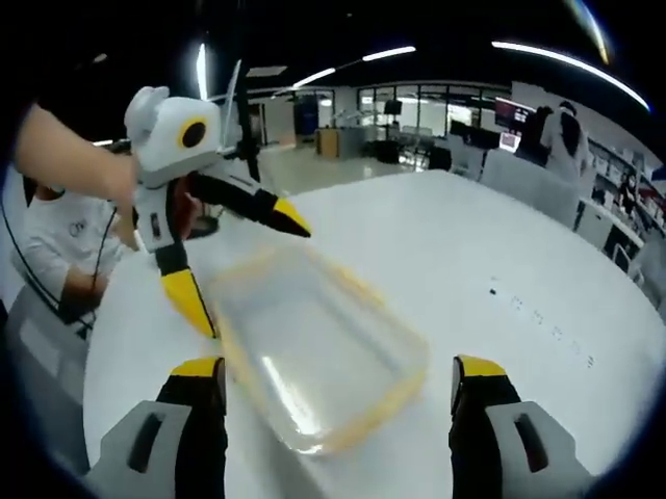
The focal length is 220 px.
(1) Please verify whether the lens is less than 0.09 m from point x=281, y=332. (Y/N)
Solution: N
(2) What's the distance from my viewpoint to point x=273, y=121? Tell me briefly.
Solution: Close to 4.587 m.
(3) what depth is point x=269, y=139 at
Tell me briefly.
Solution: 4.790 m, roughly.
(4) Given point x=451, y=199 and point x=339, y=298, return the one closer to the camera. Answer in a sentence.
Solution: I'd say point x=339, y=298.
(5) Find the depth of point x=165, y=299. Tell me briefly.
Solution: Around 0.254 m.
